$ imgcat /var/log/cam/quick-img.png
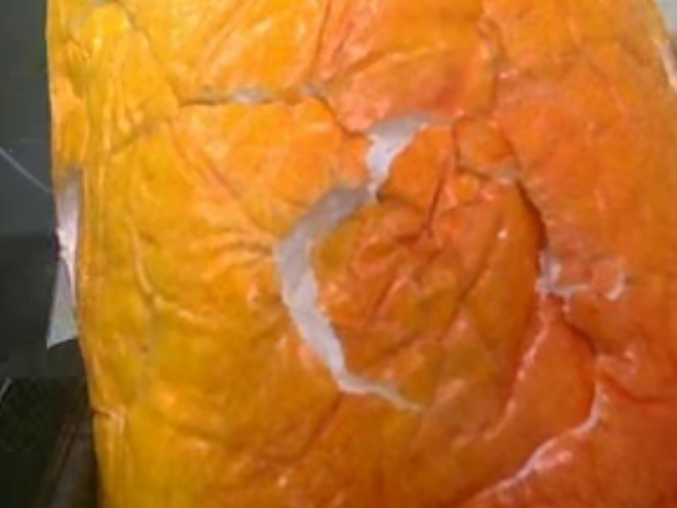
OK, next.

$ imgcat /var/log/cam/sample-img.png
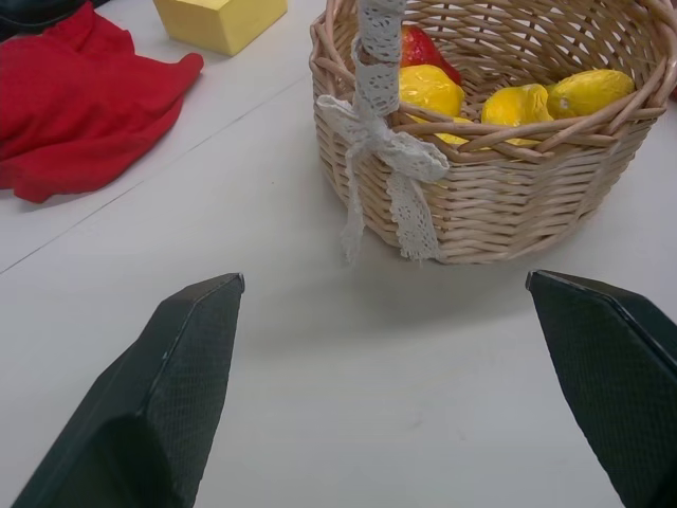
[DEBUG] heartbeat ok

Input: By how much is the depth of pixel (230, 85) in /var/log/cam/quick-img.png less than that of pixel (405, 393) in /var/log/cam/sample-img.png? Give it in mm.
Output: 156 mm
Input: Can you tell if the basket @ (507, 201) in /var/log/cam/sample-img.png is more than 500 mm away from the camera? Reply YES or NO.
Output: NO
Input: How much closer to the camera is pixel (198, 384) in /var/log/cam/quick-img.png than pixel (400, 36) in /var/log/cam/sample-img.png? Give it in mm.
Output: 85 mm
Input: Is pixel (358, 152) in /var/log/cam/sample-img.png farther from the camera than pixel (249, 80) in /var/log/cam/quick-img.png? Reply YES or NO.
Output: YES
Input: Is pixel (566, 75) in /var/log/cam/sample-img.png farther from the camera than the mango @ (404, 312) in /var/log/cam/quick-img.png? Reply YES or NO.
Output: YES
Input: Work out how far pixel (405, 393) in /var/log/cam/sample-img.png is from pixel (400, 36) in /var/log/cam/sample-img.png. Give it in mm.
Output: 166 mm
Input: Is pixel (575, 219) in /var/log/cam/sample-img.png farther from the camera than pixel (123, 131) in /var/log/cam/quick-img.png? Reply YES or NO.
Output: YES
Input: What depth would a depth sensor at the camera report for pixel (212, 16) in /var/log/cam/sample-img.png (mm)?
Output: 402 mm
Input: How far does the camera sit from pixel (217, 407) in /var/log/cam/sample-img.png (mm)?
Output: 78 mm
